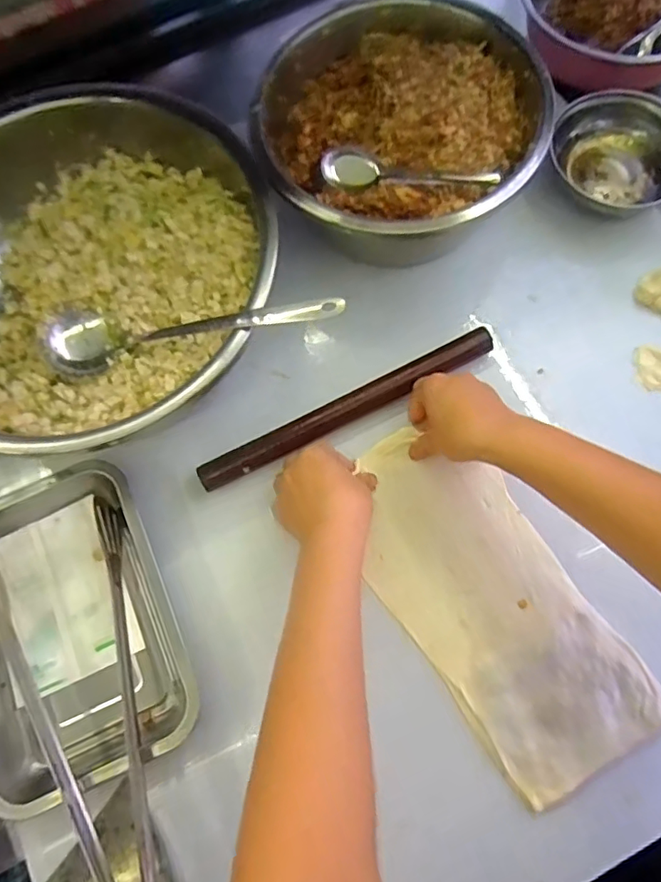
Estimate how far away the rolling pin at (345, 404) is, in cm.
52.7
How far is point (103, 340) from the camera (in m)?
0.435
